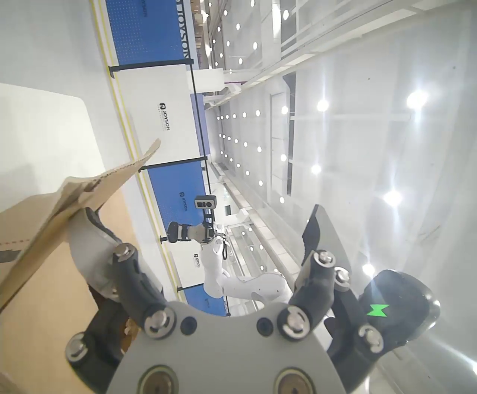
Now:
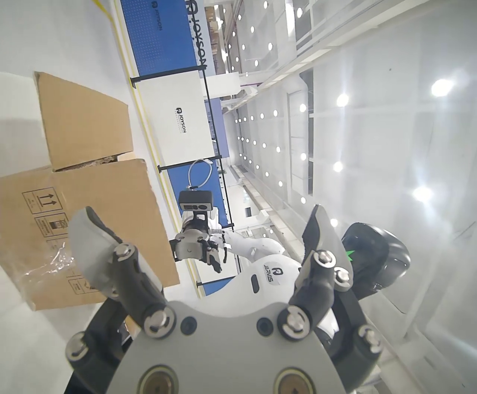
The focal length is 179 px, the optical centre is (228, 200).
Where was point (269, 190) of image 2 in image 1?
[249, 189]
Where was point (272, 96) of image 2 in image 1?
[255, 96]
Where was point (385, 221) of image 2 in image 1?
[357, 222]
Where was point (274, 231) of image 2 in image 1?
[253, 229]
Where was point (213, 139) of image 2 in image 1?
[198, 138]
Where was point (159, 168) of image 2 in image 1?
[140, 168]
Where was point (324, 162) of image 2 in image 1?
[303, 164]
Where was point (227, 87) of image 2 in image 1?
[211, 83]
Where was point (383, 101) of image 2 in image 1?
[361, 109]
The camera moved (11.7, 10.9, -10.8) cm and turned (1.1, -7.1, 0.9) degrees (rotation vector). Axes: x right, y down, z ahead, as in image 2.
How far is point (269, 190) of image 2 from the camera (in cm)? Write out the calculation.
Match in image 1: (249, 189)
Lens distortion: small
With the camera's turn undone = (249, 189) rotated by (-1.1, 7.1, -0.9) degrees = (272, 192)
Parallax in x = 272 - 269 = 3 px, too small to triangulate
Depth: about 901.5 cm
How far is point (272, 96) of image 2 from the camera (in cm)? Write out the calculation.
Match in image 1: (255, 96)
Lens distortion: small
With the camera's turn undone = (255, 96) rotated by (-1.1, 7.1, -0.9) degrees = (276, 97)
Parallax in x = 276 - 272 = 4 px, too small to triangulate
Depth: about 740.2 cm
